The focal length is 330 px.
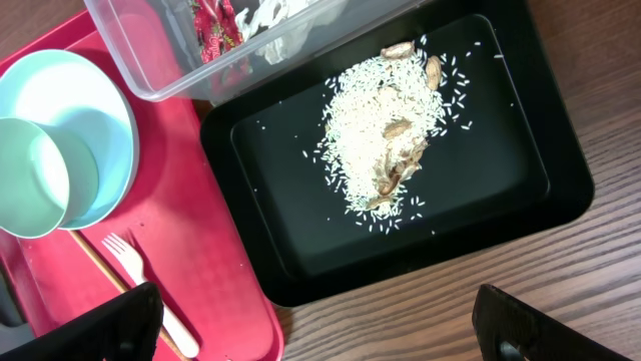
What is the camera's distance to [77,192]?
1.021ft

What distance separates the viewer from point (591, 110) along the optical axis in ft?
0.83

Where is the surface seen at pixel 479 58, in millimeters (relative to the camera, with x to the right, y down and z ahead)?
(133, -99, 265)

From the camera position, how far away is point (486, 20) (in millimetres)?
260

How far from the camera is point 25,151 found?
348 millimetres

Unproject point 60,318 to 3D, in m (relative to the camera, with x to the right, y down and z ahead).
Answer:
(-0.307, 0.166, 0.385)

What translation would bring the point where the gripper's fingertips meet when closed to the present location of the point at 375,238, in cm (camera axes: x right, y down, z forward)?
(5.3, 1.9, 20.5)

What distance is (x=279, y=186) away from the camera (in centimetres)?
31.2

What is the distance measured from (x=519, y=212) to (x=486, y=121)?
0.08 meters

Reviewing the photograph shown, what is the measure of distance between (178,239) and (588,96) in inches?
15.39

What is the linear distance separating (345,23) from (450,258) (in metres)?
0.20

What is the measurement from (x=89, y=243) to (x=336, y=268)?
280 millimetres

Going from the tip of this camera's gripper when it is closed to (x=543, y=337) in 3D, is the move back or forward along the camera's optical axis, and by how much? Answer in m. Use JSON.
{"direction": "back", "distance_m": 0.028}

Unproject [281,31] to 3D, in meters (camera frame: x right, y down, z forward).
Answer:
(-0.021, -0.089, 0.196)

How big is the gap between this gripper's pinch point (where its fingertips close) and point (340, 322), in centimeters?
24.7

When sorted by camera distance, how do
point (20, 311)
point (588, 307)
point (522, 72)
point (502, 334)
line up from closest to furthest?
1. point (502, 334)
2. point (522, 72)
3. point (588, 307)
4. point (20, 311)

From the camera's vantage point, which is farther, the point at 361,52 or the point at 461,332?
the point at 461,332

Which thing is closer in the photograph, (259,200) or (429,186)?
(429,186)

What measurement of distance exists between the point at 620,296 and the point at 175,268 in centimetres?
40.8

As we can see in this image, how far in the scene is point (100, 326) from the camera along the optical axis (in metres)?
0.07

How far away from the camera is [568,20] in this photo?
25.1 centimetres

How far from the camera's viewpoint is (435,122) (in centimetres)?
27.7

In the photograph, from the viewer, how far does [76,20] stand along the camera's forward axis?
1.052 ft

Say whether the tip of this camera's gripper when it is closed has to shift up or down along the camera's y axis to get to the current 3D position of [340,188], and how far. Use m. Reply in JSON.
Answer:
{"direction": "up", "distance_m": 0.027}

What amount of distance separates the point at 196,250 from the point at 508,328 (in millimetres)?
313

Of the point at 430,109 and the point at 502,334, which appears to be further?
the point at 430,109

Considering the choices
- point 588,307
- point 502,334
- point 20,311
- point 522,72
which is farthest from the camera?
point 20,311
